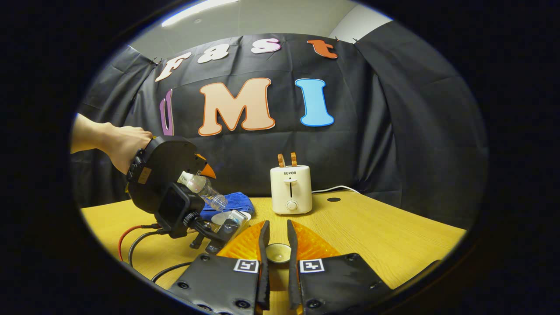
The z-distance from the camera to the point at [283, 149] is 632 millimeters.
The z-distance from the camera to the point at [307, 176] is 403 millimeters.
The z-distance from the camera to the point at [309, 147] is 627 millimeters.
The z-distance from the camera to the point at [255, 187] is 657 millimeters.
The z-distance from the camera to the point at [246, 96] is 598 millimeters.
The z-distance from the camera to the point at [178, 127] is 586 millimeters.
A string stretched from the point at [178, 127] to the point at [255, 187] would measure 558 millimeters.
